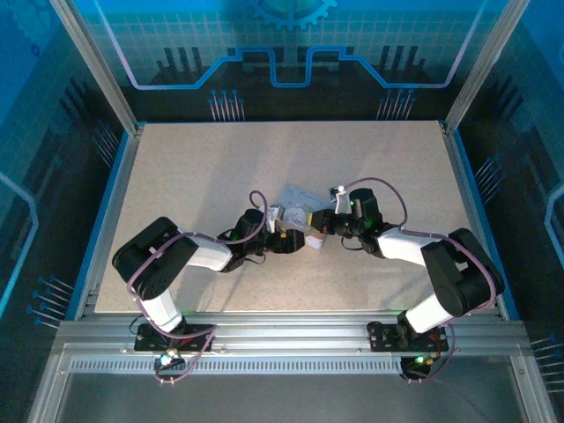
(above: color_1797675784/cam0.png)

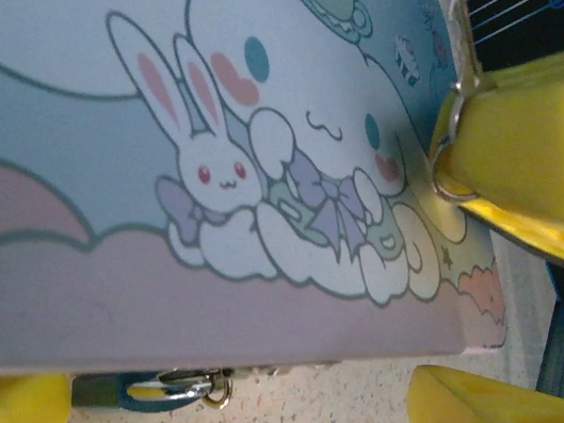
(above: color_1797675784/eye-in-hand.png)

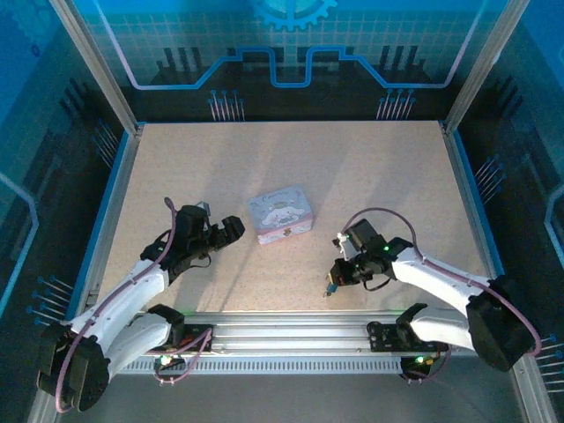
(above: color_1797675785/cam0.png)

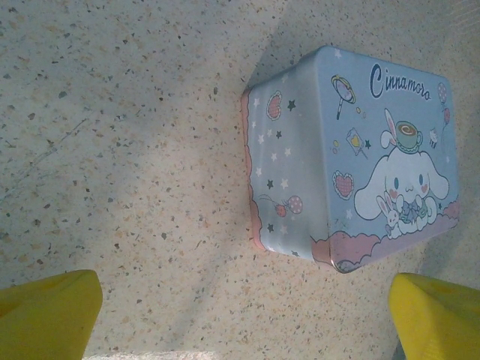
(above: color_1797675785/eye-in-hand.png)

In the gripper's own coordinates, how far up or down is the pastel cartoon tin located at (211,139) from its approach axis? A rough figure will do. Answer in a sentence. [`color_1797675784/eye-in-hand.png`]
In the gripper's frame, the pastel cartoon tin located at (211,139) sits relative to its pointing line, up or down, at 6 centimeters up.
